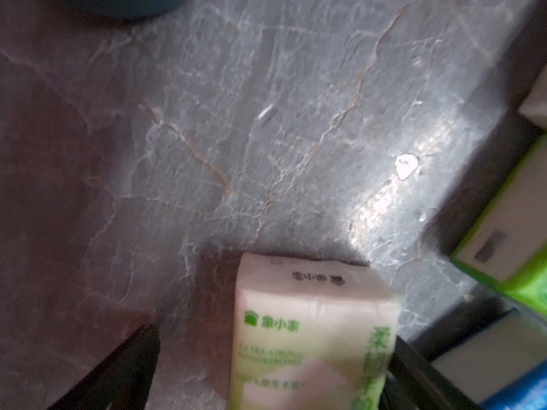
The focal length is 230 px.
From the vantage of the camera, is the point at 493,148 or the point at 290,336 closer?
the point at 290,336

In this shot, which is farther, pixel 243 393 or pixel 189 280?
pixel 189 280

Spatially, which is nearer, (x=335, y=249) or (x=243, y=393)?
(x=243, y=393)

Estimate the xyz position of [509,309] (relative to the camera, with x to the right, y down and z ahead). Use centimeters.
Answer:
(10.2, 4.2, 10.5)

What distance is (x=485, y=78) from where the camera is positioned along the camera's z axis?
8.4 centimetres

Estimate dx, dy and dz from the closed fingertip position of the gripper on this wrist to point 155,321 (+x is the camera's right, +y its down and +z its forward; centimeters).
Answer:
(-4.6, -0.3, 0.1)

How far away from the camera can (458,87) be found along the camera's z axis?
0.277 ft

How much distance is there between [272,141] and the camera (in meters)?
0.08

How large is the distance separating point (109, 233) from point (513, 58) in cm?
15.8

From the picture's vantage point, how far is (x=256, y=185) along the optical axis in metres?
0.09

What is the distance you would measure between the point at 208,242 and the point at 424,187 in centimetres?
8.6

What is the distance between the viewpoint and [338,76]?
8.1 centimetres

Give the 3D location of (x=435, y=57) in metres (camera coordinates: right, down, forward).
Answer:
(0.055, -0.047, 0.082)

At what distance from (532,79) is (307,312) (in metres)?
0.11

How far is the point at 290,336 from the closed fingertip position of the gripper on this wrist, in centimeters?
3.2

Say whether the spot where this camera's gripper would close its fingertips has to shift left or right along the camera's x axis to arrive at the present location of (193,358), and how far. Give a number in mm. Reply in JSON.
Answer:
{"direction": "left", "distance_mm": 31}

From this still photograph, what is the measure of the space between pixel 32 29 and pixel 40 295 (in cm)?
9.4

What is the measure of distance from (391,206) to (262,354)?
69 mm

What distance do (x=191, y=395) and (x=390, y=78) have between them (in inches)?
5.91

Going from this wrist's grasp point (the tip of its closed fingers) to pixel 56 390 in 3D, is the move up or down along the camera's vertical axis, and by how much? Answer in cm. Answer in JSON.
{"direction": "down", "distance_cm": 3.1}

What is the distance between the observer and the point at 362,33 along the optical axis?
0.08m

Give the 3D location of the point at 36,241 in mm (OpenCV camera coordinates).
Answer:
(-94, 14, 86)

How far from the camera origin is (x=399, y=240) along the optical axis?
0.10m

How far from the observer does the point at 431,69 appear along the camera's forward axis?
0.271 ft

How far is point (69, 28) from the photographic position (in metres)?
0.07
